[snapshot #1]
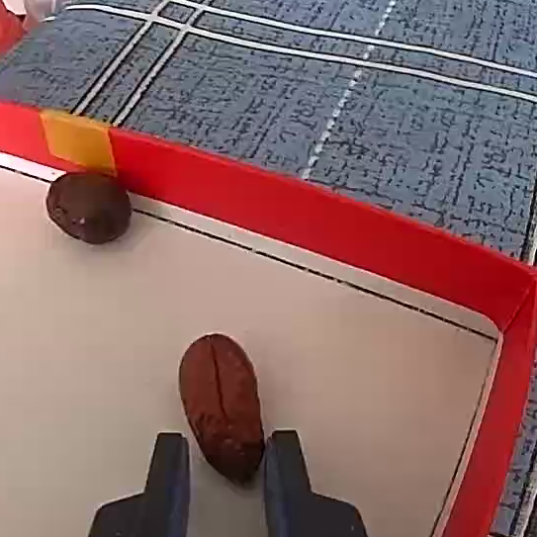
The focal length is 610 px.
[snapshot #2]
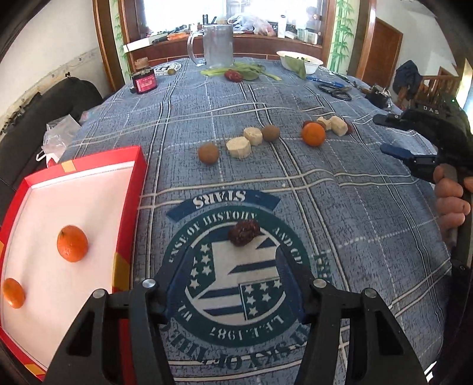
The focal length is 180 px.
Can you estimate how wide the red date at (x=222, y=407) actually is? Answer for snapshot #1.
The breadth of the red date at (x=222, y=407) is about 0.016 m.
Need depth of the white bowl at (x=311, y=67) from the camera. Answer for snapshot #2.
The photo places the white bowl at (x=311, y=67) at a depth of 0.402 m.
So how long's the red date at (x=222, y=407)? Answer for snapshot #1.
Based on the photo, the length of the red date at (x=222, y=407) is estimated at 0.033 m.
